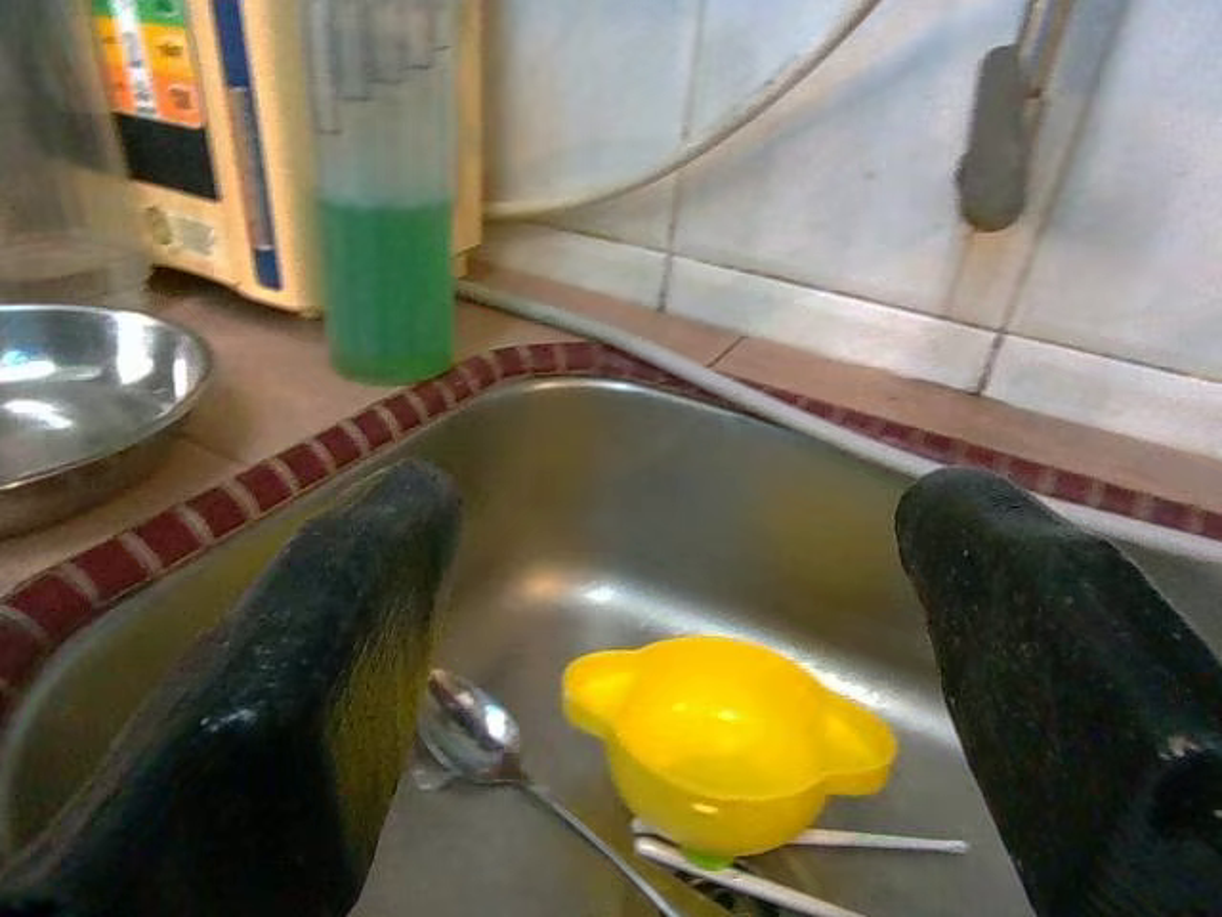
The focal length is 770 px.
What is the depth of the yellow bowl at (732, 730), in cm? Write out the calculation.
True span: about 10.4 cm
Opposite edges: (680, 638), (792, 836)
Span in pixels = sqrt((792 - 680)^2 + (836 - 638)^2) = 227 px
Distance = focal length * true span / span in pixels = 770 * 10.4 / 227 = 35.3 cm
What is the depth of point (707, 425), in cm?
39.3
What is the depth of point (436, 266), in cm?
34.5
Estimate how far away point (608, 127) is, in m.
0.448
